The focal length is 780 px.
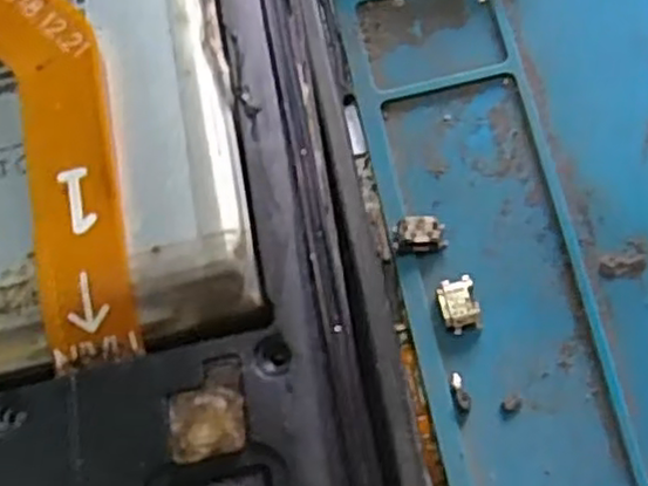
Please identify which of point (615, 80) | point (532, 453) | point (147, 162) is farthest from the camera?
point (615, 80)

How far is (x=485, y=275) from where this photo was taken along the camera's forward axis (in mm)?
140

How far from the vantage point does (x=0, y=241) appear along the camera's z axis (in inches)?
3.21

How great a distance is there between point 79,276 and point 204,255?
0.012m

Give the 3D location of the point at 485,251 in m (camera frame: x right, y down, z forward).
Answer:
(0.030, 0.001, 0.142)

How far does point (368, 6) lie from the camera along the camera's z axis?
0.164m

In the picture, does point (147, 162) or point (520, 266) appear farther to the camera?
point (520, 266)

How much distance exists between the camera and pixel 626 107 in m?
0.147

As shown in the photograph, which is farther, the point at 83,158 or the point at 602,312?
the point at 602,312

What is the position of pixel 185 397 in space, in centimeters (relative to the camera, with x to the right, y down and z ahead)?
(-1.2, 1.4, 7.1)

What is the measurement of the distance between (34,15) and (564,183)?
9.5 cm

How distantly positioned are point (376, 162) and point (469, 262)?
1.09 inches

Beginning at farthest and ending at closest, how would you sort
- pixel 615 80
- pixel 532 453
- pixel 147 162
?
pixel 615 80 > pixel 532 453 > pixel 147 162

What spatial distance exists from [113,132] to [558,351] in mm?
87

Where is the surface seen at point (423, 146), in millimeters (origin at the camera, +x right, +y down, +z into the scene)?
(20, -19, 152)

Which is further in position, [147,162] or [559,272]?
[559,272]

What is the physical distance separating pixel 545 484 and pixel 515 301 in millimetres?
32

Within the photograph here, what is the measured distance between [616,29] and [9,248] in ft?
0.404

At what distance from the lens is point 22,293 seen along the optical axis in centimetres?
7.9

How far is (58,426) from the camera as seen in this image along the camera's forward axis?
0.240 ft

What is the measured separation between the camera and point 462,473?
0.128 m

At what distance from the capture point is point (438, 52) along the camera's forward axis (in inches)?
6.23

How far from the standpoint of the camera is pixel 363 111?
156 mm
